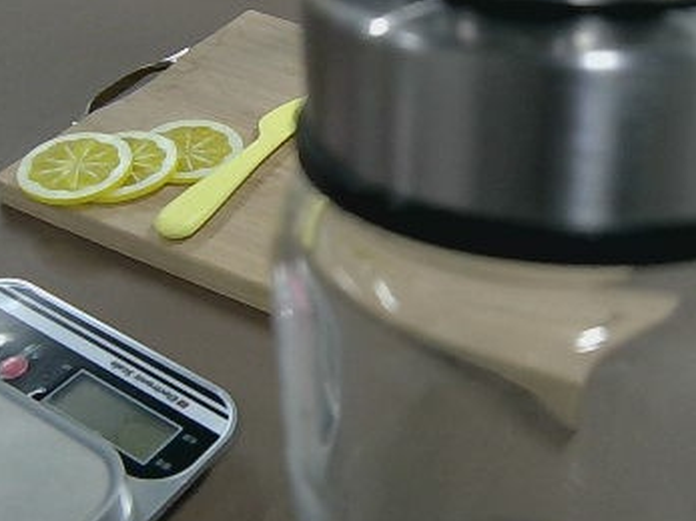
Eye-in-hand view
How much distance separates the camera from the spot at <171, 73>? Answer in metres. 0.59
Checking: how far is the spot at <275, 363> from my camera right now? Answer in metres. 0.43
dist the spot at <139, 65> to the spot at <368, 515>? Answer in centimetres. 42
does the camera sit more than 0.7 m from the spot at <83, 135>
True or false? false
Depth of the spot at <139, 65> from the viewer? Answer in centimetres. 63
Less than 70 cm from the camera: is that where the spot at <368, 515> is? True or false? true
